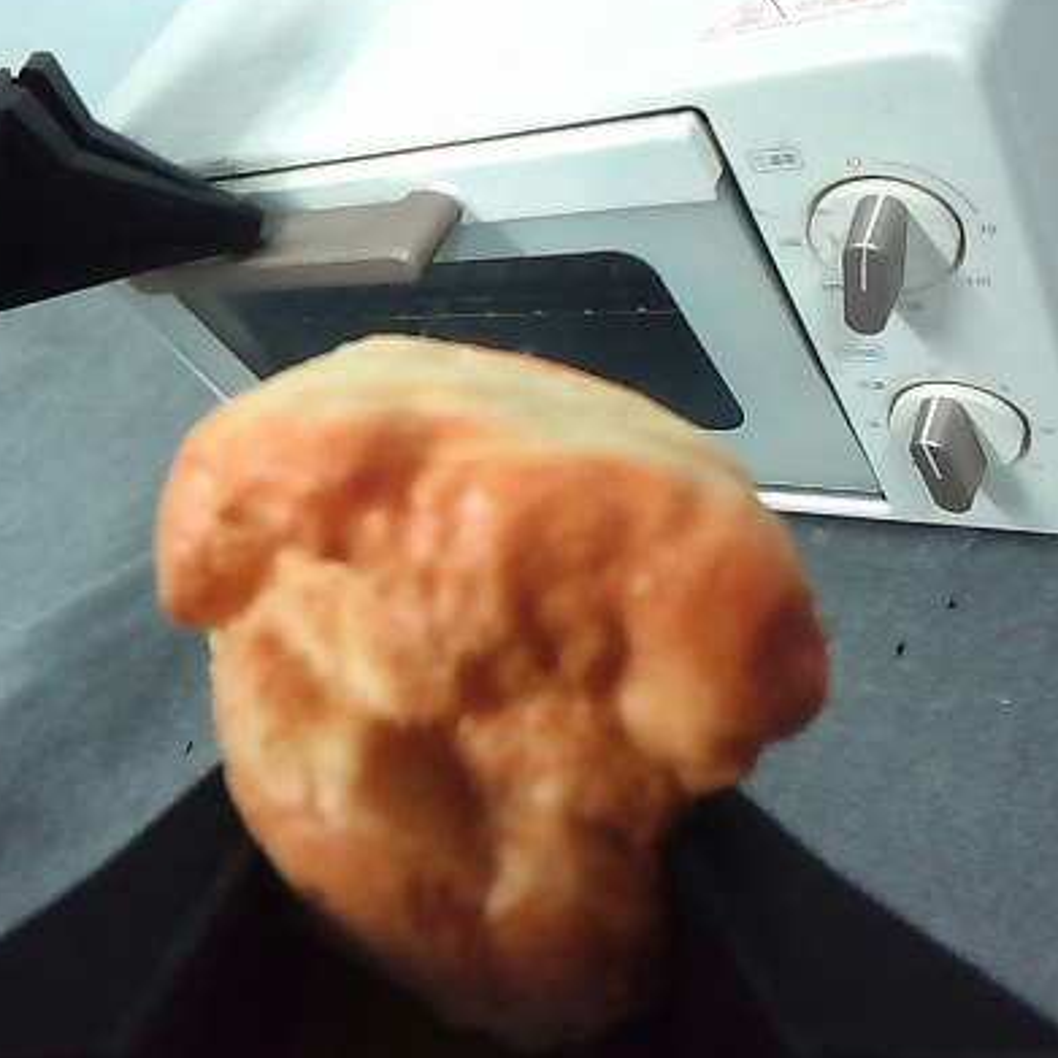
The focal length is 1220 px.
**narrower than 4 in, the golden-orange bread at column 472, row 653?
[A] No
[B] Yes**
B

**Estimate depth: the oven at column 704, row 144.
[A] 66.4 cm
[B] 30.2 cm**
B

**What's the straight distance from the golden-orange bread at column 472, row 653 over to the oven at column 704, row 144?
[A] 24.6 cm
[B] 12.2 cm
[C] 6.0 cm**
A

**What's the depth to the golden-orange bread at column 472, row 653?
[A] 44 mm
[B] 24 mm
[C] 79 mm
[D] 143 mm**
C

